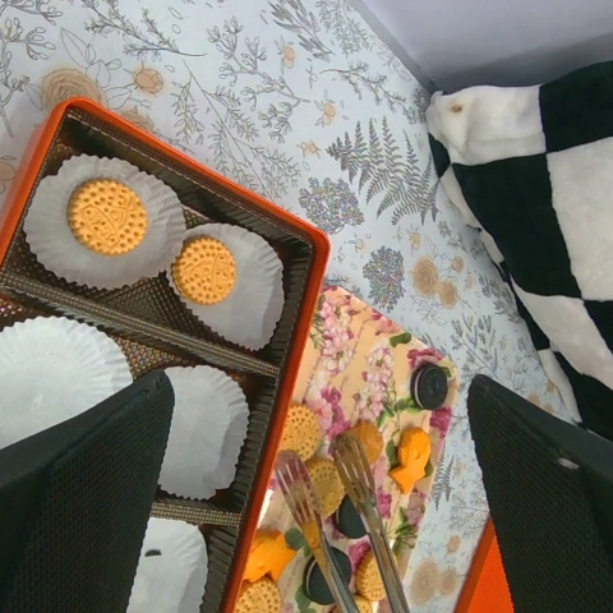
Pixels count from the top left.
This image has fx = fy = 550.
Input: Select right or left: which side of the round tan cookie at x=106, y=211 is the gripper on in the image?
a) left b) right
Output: b
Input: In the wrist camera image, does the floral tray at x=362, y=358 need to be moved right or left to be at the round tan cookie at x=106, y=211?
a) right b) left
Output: b
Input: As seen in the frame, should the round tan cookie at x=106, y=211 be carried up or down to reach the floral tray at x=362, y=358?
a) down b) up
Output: a
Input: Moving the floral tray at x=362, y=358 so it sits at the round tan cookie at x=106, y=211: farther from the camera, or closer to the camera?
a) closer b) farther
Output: a
